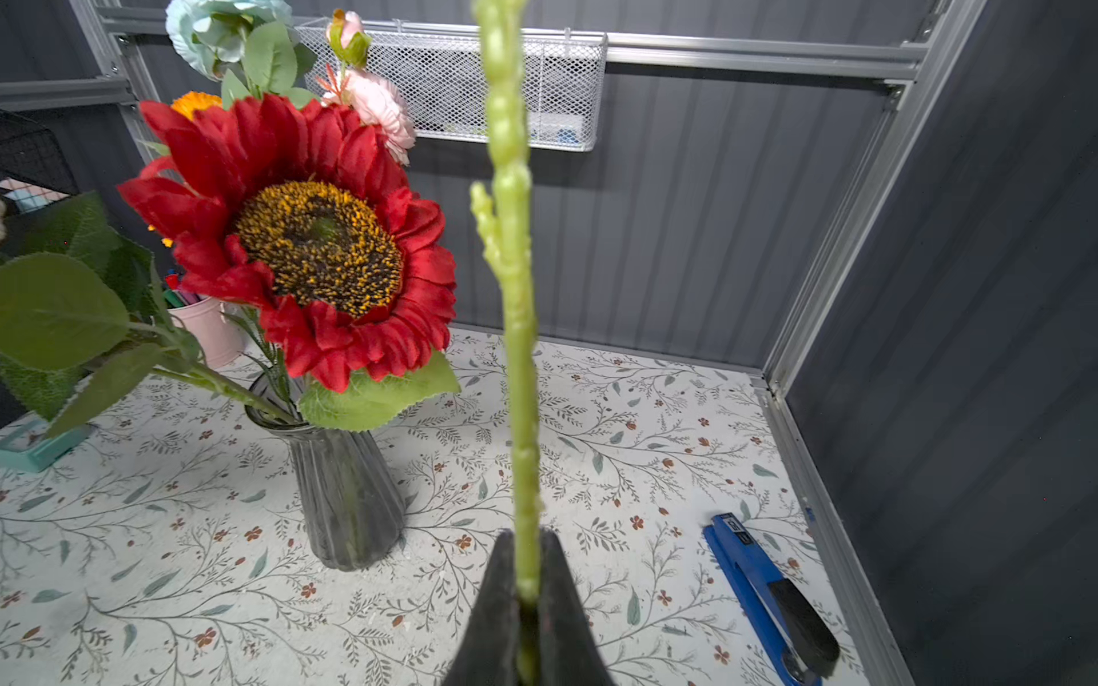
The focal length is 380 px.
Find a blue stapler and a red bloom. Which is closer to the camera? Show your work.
Blue stapler: at (795, 634), depth ≈ 34.9 cm
Red bloom: at (257, 158), depth ≈ 14.1 cm
Comparison: 14.1 < 34.9
Answer: red bloom
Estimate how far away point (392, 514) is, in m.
0.408
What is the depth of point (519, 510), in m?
0.070
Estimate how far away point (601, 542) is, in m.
0.457
